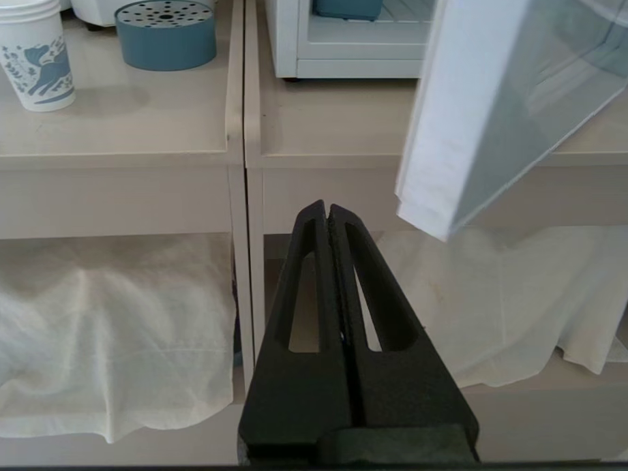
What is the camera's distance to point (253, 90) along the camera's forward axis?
0.433 m

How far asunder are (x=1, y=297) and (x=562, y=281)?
2.786 ft

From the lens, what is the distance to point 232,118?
38.6cm

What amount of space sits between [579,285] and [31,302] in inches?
33.03

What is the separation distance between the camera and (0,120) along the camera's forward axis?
0.415 m

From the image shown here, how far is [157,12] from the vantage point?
1.762 feet

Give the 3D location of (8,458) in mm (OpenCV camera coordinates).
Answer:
(-507, 370, 707)

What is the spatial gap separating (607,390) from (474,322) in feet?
1.020

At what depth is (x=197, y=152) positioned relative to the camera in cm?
39.4

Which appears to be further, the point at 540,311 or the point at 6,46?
the point at 540,311

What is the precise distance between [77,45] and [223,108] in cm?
27.3

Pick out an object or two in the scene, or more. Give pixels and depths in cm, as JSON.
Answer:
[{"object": "mini fridge", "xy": [289, 33], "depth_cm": 45.8}]

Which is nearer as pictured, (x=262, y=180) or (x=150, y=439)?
(x=262, y=180)

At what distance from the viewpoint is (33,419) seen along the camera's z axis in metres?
0.683

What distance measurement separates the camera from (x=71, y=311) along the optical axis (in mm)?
646

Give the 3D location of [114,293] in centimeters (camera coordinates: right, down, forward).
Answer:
(-29.8, 8.6, 65.0)

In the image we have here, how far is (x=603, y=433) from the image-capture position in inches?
38.11

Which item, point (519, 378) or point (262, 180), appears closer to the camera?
point (262, 180)
